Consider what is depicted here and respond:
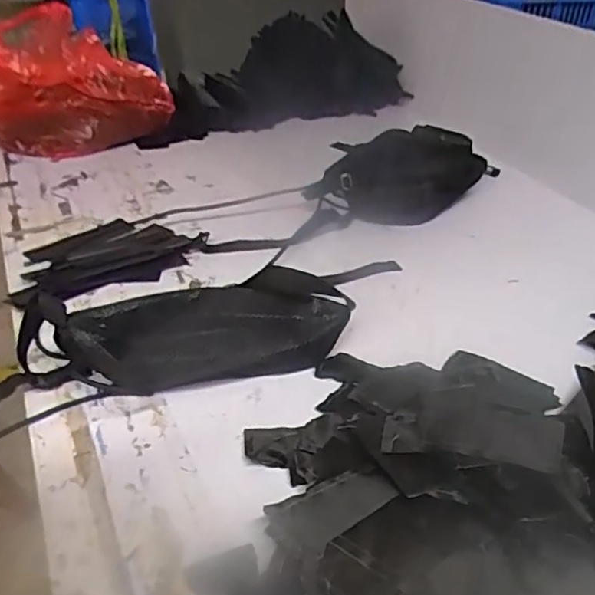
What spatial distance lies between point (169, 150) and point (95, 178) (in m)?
0.174

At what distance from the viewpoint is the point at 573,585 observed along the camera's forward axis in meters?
0.359

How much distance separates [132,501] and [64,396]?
6.58 inches

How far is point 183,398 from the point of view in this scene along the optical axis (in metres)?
0.612

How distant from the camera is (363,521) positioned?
41.3cm

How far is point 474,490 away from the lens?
0.415 metres

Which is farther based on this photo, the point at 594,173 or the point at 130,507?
the point at 594,173

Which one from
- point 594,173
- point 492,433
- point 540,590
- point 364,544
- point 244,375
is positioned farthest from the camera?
point 594,173

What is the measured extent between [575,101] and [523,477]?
971 mm

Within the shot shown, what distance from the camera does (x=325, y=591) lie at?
387 millimetres

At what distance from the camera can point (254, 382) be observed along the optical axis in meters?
0.628

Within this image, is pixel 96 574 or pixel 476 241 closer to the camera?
pixel 96 574

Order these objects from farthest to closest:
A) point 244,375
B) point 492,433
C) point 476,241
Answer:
point 476,241, point 244,375, point 492,433

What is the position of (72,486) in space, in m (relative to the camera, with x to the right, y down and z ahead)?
(-0.197, 0.170, 0.530)

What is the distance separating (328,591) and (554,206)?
80.3cm

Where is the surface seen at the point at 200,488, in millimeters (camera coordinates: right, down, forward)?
(-85, 171, 518)

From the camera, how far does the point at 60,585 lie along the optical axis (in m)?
0.442

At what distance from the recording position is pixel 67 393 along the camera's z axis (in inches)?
24.82

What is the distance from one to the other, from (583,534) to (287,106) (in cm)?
114.1

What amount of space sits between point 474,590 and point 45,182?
3.254ft

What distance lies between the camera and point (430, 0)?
1359 millimetres

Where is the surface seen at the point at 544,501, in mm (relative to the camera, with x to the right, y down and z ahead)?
(180, 149, 395)

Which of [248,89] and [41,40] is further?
[248,89]
